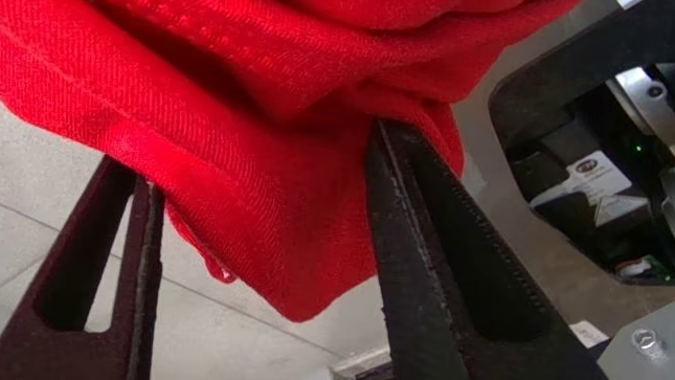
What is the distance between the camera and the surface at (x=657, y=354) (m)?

0.288 m

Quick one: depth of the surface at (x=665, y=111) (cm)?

47.8 cm

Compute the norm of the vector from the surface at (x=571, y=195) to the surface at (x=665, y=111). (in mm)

84 mm

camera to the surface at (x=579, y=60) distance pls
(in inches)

14.7 in

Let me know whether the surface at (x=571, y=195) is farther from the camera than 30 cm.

Yes

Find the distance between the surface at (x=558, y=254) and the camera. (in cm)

53.2 cm

